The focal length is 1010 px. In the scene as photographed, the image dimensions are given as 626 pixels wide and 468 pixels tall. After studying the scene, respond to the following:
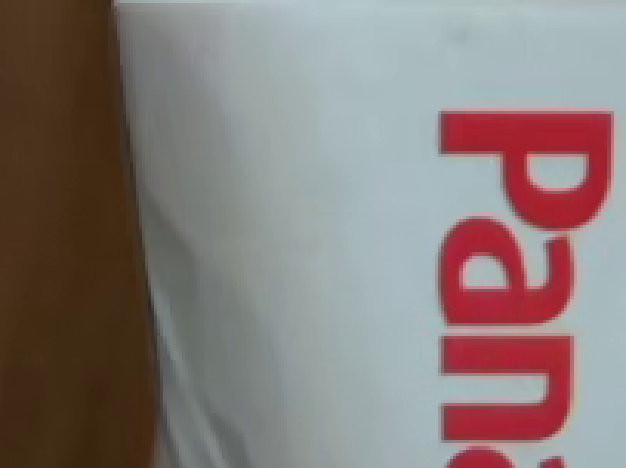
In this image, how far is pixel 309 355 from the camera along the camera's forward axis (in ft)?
0.22

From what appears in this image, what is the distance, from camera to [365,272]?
0.07 m

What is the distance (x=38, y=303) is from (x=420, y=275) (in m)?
0.24

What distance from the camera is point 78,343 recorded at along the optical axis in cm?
29.0

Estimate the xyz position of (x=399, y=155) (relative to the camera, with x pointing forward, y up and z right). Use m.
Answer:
(0.064, 0.005, 0.006)

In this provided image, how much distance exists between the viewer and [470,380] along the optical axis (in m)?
0.06

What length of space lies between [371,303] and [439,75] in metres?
0.01

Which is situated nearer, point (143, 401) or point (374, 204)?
point (374, 204)

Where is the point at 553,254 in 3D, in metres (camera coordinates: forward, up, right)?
(0.063, -0.001, 0.015)

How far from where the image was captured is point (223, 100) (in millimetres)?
66

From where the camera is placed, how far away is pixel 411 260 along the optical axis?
64 millimetres

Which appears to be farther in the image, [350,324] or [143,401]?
[143,401]

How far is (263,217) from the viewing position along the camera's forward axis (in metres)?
0.07

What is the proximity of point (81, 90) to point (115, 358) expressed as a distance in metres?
0.07

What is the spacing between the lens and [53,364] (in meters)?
0.29

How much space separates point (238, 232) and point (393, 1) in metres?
0.02

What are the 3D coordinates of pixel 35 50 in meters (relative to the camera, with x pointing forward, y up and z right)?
(0.295, 0.048, -0.072)

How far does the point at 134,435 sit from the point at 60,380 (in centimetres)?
2.5

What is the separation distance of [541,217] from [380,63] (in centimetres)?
1.4

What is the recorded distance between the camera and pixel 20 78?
0.970ft
